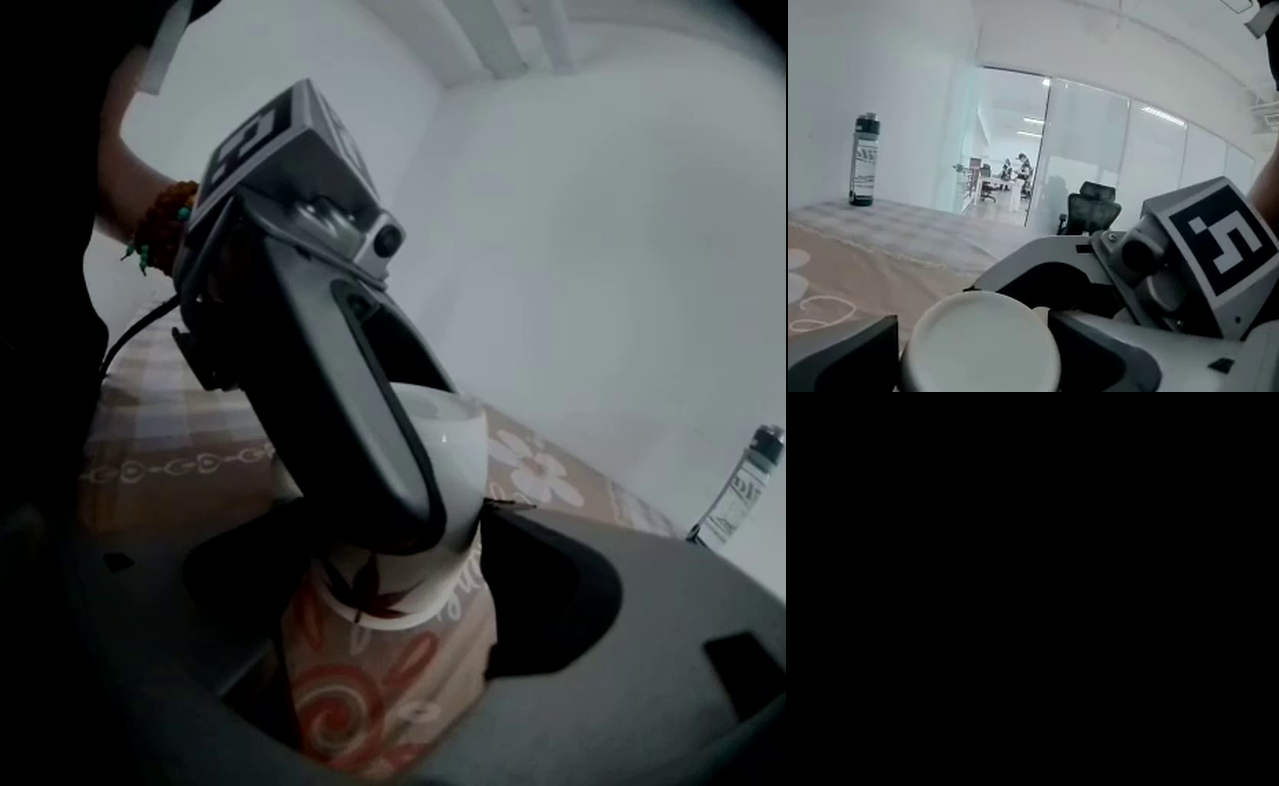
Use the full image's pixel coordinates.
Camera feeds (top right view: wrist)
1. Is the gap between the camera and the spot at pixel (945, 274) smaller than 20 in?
yes
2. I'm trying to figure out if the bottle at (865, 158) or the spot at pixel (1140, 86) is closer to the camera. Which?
bottle at (865, 158)
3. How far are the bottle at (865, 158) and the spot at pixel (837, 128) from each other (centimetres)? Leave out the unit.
13.2
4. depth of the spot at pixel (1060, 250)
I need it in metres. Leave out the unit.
0.139
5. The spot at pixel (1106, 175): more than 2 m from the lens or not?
yes
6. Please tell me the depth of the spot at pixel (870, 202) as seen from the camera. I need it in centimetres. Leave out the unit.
47.0
